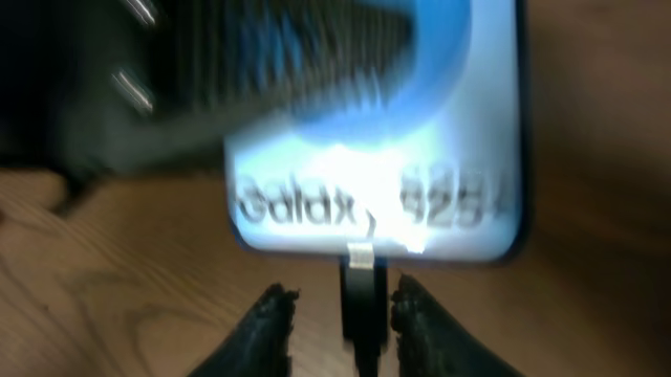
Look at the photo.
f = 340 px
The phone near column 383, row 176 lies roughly 4.3 cm from the fingertips.
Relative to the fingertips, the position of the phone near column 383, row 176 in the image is higher.
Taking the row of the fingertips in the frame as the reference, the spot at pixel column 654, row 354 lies below it.
